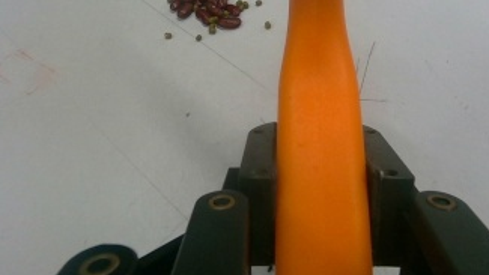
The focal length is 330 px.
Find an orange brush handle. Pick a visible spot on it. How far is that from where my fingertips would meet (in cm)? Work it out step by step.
Where the fingertips would meet: pixel (308, 151), depth ≈ 11.2 cm
Orange brush handle: pixel (324, 241), depth ≈ 7.3 cm
Ahead = object depth - fingertip depth = 7.3 - 11.2 = -3.9 cm
Right of the fingertips ≈ 0.0 cm
Down from the fingertips ≈ 1.8 cm
Distance = sqrt(ahead^2 + right^2 + down^2) = sqrt((-3.9)^2 + 0.0^2 + 1.8^2) = 4.3 cm
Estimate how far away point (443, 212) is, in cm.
6.7
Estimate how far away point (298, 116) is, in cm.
8.8
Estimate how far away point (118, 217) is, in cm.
18.0
